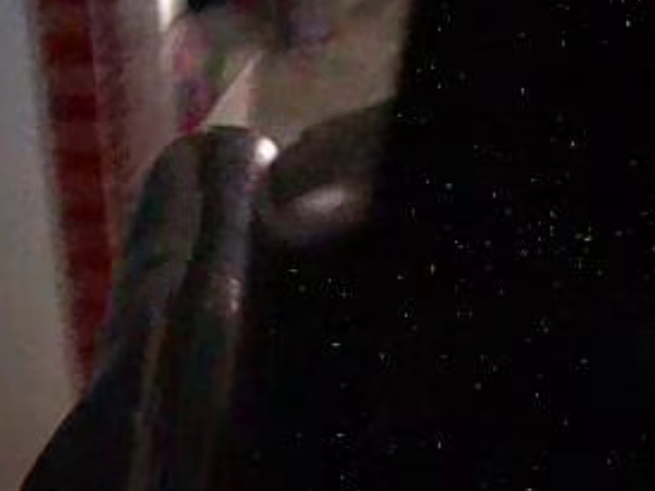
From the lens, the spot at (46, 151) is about 746 mm away.
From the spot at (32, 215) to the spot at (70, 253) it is 44 mm.
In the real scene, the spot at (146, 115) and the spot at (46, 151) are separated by 83 mm, point to point.
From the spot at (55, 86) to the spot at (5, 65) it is 43 mm.
